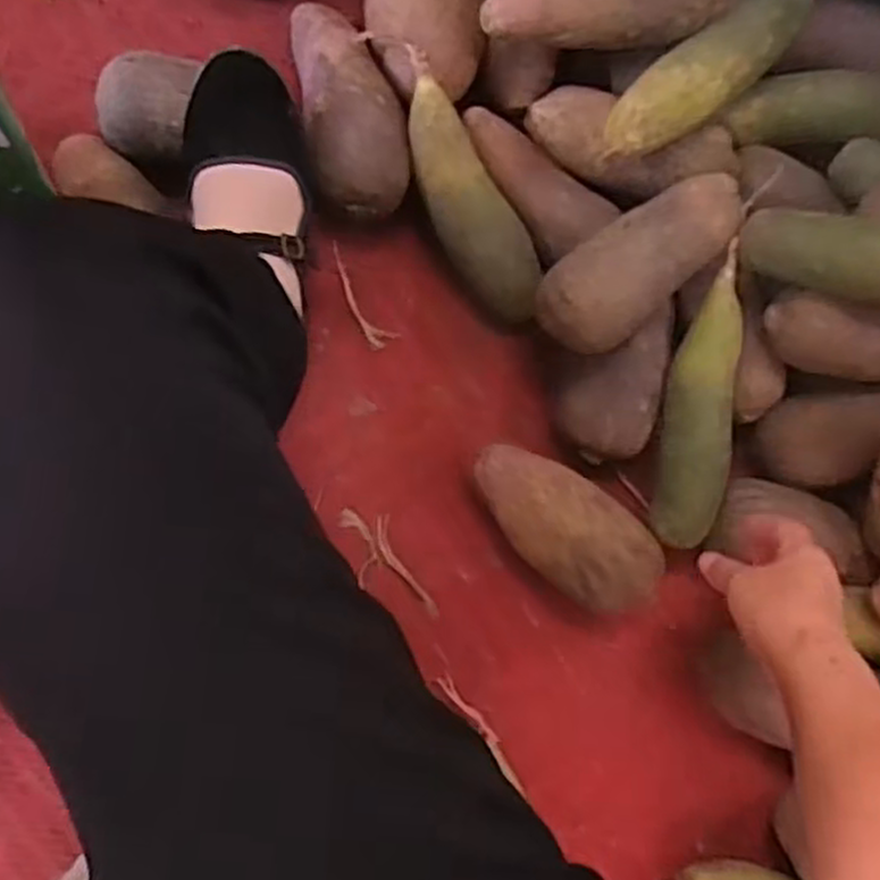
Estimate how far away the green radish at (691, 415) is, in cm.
64.5
